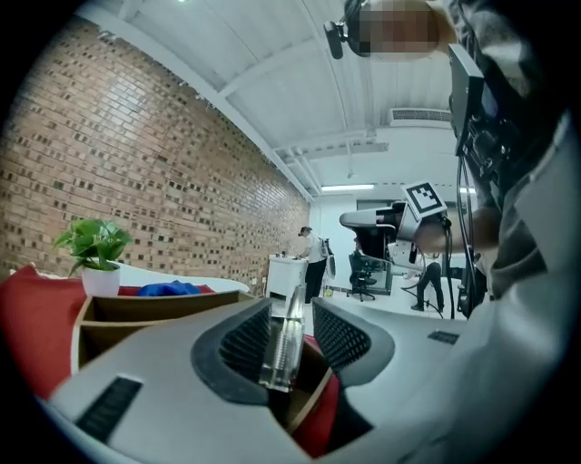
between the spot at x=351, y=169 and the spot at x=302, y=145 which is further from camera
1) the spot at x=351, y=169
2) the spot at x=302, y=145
1) the spot at x=351, y=169

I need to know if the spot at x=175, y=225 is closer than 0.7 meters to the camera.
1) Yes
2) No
2) No

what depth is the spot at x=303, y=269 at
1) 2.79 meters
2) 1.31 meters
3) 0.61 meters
1) 2.79 meters

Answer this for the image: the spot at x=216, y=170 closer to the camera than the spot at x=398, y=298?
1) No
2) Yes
2) Yes

